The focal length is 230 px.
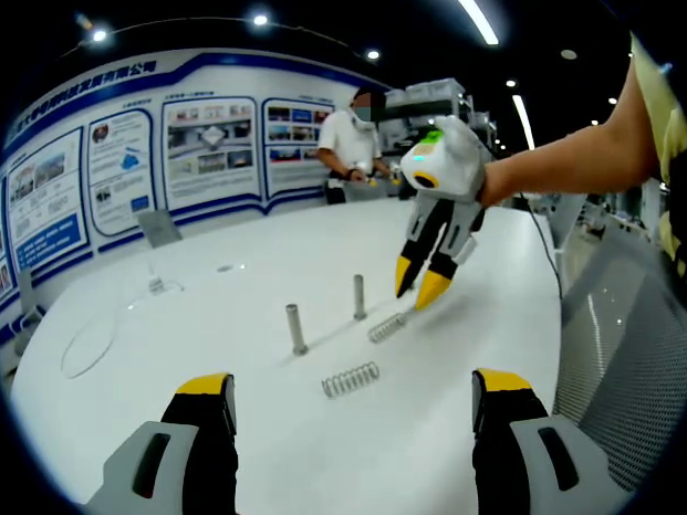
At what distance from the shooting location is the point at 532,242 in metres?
0.578

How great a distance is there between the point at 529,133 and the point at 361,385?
4.773 m

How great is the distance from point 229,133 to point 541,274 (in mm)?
2402

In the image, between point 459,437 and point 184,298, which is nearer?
point 459,437

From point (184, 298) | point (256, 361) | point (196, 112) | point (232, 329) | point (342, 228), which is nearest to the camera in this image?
point (256, 361)

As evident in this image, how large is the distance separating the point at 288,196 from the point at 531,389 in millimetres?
2576

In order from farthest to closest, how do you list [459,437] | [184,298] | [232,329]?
[184,298] → [232,329] → [459,437]

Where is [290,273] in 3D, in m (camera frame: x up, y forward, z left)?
(-0.031, 0.446, 0.103)

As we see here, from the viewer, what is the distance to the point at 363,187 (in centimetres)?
158.5

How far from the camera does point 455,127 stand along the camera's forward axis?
0.168 metres

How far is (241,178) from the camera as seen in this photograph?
2.031m

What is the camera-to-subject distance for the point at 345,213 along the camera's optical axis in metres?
1.072

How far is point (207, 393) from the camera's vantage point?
7.4 cm

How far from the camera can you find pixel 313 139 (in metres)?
2.452

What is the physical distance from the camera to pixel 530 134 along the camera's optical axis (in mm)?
2727

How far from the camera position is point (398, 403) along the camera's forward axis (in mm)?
167

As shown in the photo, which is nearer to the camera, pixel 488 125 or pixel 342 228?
pixel 342 228

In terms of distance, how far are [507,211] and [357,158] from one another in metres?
1.070

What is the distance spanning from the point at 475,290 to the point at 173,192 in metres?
2.210

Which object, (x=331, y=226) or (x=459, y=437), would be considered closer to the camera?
(x=459, y=437)

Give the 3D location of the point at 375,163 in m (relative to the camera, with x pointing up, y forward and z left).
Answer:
(0.726, 1.683, -0.242)

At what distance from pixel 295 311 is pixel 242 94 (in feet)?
8.011

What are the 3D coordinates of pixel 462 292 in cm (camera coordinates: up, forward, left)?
(-5.5, 33.8, -19.1)
